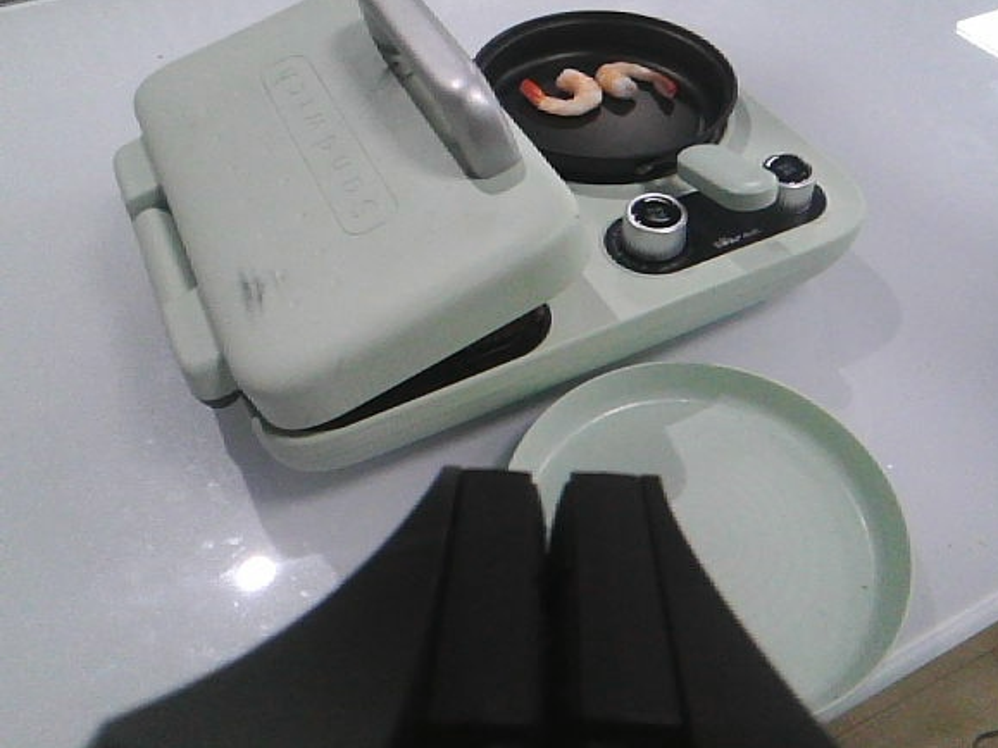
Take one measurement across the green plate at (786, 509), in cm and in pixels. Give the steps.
Real size ≈ 17.7 cm
Edge pixels: (582, 384), (900, 621)
Size in the image = √((900 - 582)² + (621 - 384)²) = 397 px
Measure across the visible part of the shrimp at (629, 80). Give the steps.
Real size ≈ 4.9 cm
Edge pixels: (597, 80), (671, 80)
Size in the image = 671 - 597 = 74 px
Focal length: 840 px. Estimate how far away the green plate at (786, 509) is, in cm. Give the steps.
Depth = focal length · real size / size in the image = 840 · 17.7 / 397 = 37.5 cm
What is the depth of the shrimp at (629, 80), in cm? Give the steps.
Depth = focal length · real size / size in the image = 840 · 4.9 / 74 = 55.6 cm
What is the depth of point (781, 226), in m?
0.455
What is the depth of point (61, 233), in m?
0.541
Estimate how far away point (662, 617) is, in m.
0.084
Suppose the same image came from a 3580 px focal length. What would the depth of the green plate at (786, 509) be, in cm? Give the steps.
Depth = focal length · real size / size in the image = 3580 · 17.7 / 397 = 159.6 cm
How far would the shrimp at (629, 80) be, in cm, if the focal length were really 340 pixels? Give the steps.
Depth = focal length · real size / size in the image = 340 · 4.9 / 74 = 22.5 cm
